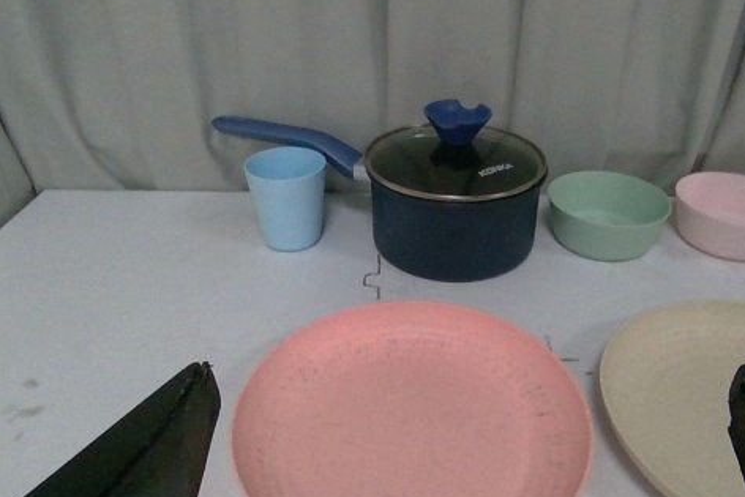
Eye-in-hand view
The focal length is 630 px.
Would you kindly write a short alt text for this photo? Colourful dishes and a lidded saucepan sit on a white surface in front of a pale grey curtain.
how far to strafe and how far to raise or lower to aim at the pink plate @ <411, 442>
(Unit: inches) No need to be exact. left 0; down 10
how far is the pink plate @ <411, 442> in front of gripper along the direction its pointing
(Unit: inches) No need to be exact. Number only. 9
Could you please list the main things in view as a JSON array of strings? ["light blue cup", "dark blue saucepan with a glass lid", "green bowl", "light pink bowl", "pink plate", "beige plate", "white tabletop", "grey curtain", "black gripper fingers"]
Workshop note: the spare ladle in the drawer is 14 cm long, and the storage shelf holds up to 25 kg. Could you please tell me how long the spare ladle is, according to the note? 14 cm
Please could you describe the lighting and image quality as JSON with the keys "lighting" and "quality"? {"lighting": "soft and rather dim", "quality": "slightly grainy and soft, but the objects are easy to make out"}
